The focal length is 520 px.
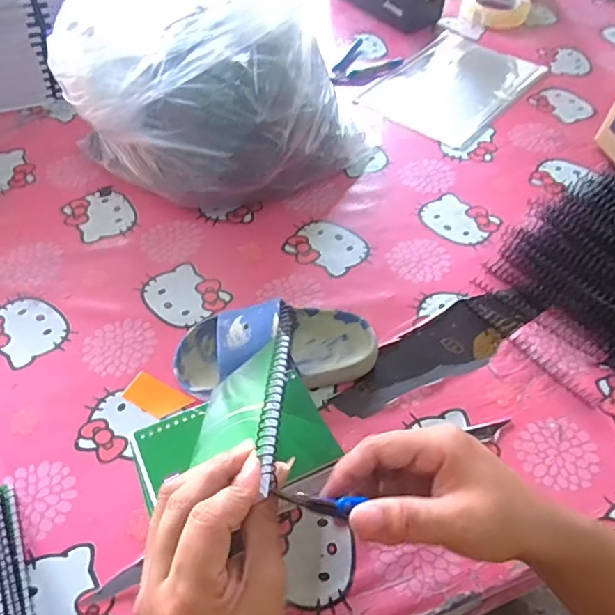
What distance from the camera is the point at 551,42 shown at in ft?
3.00

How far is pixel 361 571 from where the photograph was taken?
1.209 ft

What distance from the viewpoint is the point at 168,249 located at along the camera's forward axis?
0.56m

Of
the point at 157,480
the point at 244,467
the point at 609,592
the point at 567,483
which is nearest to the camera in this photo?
the point at 244,467

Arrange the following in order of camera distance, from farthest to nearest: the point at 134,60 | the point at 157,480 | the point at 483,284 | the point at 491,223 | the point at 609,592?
the point at 491,223, the point at 483,284, the point at 134,60, the point at 157,480, the point at 609,592

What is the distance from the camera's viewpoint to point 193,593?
8.09 inches

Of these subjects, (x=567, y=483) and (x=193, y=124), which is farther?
(x=193, y=124)

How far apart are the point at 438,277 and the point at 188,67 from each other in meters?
0.32

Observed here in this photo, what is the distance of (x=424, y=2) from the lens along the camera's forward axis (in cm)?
85.1

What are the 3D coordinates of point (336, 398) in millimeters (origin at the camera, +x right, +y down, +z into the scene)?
(25, 81, 453)

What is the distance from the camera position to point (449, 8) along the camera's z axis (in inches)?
36.89

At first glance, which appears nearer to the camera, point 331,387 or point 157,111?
point 331,387

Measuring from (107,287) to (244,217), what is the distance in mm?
171

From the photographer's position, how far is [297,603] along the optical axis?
0.35m

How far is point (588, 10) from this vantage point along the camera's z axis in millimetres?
966

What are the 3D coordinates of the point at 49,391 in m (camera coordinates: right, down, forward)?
(-0.231, 0.075, 0.447)

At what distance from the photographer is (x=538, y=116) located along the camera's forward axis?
0.75 m

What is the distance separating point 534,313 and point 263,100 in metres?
0.34

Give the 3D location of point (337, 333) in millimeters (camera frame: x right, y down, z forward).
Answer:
(27, 25, 483)

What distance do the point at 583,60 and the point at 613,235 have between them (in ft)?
1.51

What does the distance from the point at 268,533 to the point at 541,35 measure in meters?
0.98

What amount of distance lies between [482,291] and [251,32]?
33.7 centimetres

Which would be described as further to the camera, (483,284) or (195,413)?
(483,284)
